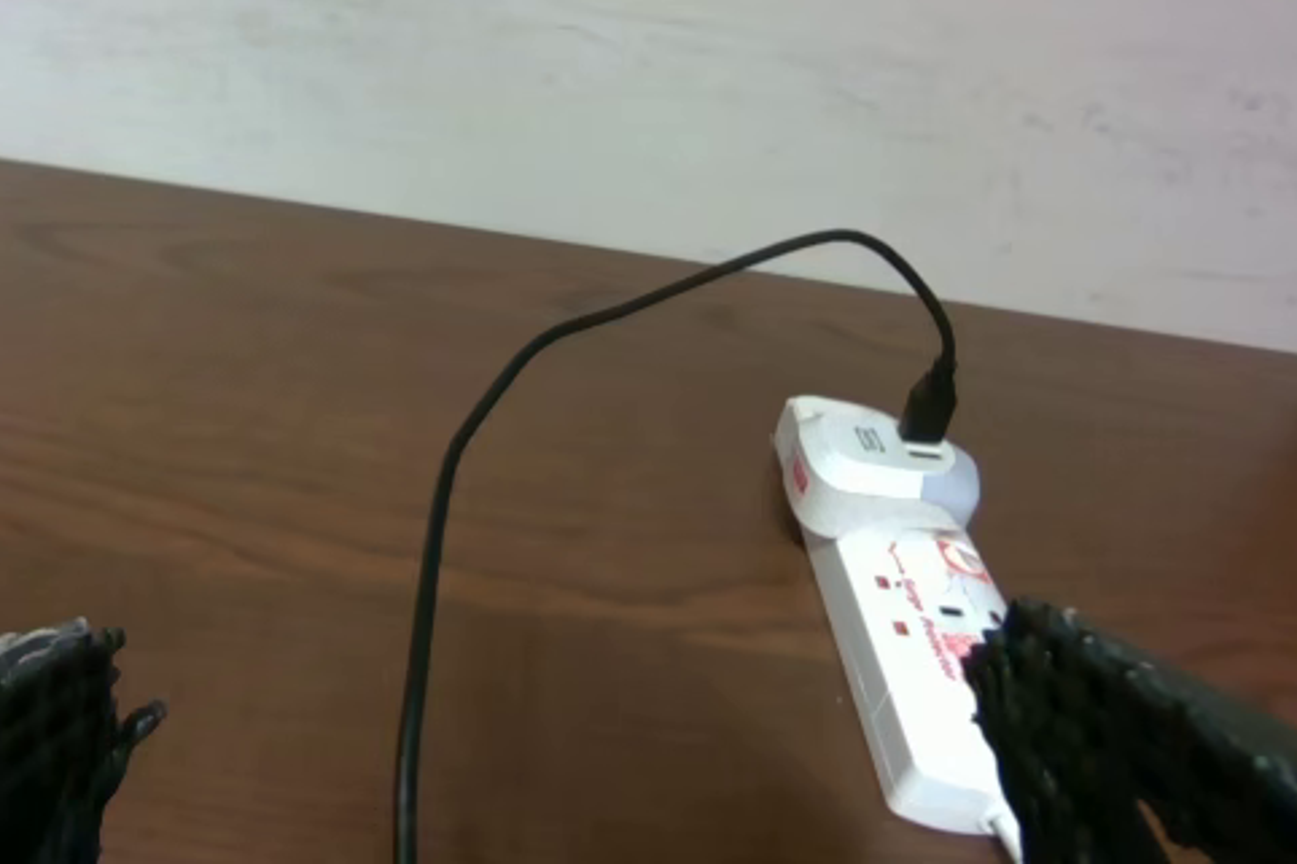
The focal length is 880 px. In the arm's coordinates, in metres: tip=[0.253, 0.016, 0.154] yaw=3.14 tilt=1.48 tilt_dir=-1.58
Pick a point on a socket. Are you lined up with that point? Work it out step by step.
Socket: at (900, 636)
Going straight down, the gripper lands: below the picture
Offset right in the picture ≈ 0.143 m
Offset up in the picture ≈ 0.150 m
Picture right, in the arm's axes = (cos(yaw), sin(yaw)) = (cos(3.14), sin(3.14)) = (-1.000, 0.002)
Picture up, in the arm's axes = (-sin(yaw), cos(yaw)) = (-0.002, -1.000)
Move = offset right · picture right + offset up · picture up = 0.143 · (-1.000, 0.002) + 0.150 · (-0.002, -1.000) = (-0.143, -0.150) m
Target = tip + move = (0.253, 0.016) + (-0.143, -0.150) = (0.110, -0.134) m
Length of the move = √((-0.143)² + (-0.150)²) = 0.207 m
Lined up (within 0.02 m)? 0.207 ≥ 0.02, so no
